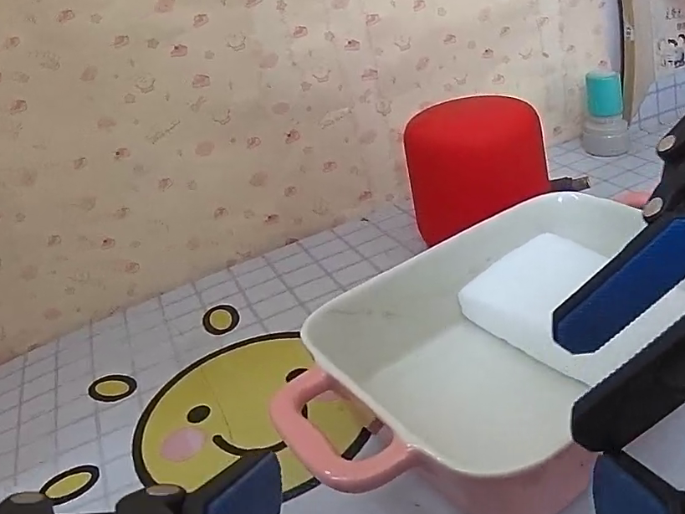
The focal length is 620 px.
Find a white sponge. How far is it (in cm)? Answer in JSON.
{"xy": [529, 287], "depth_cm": 26.0}
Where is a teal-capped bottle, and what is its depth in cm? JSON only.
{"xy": [606, 115], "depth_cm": 43.6}
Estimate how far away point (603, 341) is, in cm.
17.8
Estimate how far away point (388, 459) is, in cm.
17.1
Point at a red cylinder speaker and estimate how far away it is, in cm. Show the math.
Position in the image: (475, 166)
Opposite edges: (408, 179), (545, 153)
Size in the image = √((545 − 408)² + (179 − 153)²) = 139 px
Physical size ≈ 7.4 cm
Distance from the camera = focal length × physical size ÷ size in the image = 620 × 7.4 ÷ 139 = 33.0 cm
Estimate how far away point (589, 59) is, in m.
0.46
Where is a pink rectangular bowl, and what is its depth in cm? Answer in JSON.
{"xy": [442, 383], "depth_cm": 24.6}
